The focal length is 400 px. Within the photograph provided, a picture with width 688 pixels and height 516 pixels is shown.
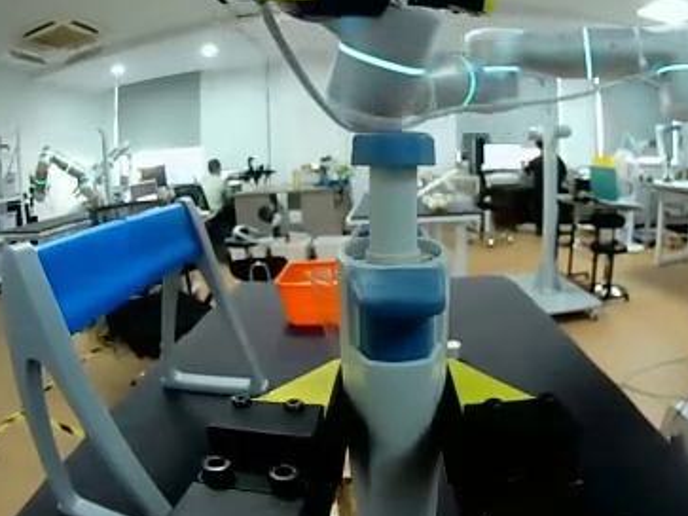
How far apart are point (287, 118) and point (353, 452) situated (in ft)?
18.596

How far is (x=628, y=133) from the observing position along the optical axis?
4.715 metres

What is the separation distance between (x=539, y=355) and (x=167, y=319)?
1.819ft

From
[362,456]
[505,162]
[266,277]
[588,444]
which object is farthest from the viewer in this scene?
[505,162]

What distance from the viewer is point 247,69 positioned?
523.9 cm

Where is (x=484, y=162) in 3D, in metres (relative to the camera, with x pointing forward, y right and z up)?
(5.036, 1.868, 1.264)

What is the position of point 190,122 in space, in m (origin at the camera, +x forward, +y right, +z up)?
(5.488, -2.349, 1.955)

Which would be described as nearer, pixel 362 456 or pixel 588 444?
pixel 362 456

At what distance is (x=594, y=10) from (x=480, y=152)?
7.972 feet

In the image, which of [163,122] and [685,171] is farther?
[163,122]

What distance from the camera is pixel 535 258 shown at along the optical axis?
12.290 ft

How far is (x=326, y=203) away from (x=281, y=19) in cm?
201.8

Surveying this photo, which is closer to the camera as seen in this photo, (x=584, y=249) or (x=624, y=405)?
(x=624, y=405)

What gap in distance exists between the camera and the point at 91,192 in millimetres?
2435

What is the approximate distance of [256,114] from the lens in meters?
5.378

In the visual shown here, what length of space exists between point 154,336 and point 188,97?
5.059 metres

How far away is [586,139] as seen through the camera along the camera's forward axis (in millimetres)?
5062

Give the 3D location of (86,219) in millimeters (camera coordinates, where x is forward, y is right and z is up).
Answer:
(2991, -2268, 266)

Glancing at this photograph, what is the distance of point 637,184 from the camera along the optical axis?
3.531 meters

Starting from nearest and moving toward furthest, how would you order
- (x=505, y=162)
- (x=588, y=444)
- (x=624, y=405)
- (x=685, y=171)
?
(x=588, y=444)
(x=624, y=405)
(x=685, y=171)
(x=505, y=162)

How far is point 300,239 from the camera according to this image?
13.593 feet

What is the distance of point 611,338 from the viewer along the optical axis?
1.949 m

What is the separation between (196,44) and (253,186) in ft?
6.083
